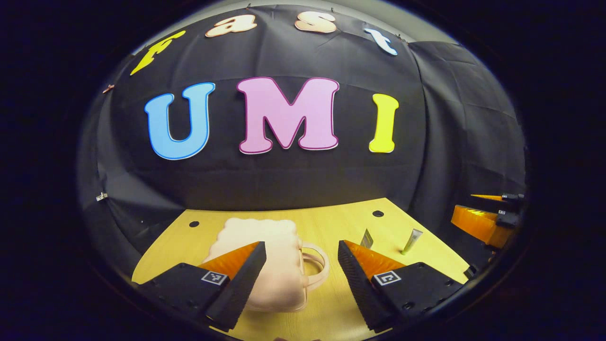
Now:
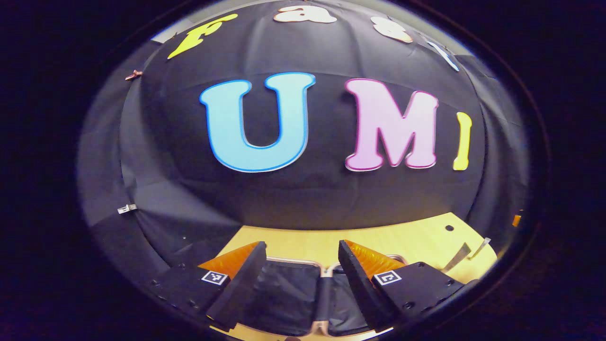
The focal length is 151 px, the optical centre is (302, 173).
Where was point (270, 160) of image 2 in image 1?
[186, 149]
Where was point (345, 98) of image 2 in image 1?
[238, 96]
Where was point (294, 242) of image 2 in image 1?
[218, 220]
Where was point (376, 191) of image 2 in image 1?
[275, 172]
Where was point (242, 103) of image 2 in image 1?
[168, 110]
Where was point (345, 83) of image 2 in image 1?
[237, 84]
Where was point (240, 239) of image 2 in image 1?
[181, 220]
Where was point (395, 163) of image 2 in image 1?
[286, 145]
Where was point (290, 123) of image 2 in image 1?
[197, 122]
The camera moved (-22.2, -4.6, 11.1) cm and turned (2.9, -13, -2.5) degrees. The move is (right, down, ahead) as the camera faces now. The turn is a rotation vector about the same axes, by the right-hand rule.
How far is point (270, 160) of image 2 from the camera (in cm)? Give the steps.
Same point in image 1: (186, 149)
Lens distortion: too large to triangulate
Depth by eye ≈ 41.2 cm
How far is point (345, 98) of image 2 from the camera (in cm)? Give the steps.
Same point in image 1: (238, 96)
Lens distortion: too large to triangulate
Depth by eye ≈ 34.9 cm
